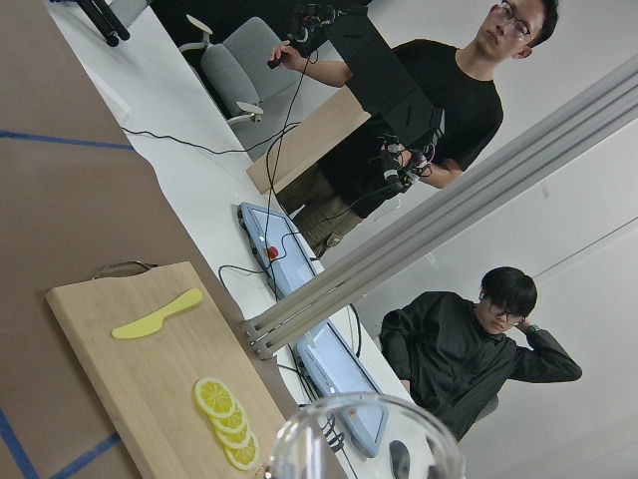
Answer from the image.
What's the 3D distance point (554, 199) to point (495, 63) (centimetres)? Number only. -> 110.4
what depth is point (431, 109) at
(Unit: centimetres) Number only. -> 120.6
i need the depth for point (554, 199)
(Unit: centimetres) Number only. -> 232.5
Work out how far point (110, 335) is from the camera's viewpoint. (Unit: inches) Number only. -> 20.3
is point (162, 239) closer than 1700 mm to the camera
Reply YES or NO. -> YES.
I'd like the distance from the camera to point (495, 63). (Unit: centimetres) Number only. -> 148.5
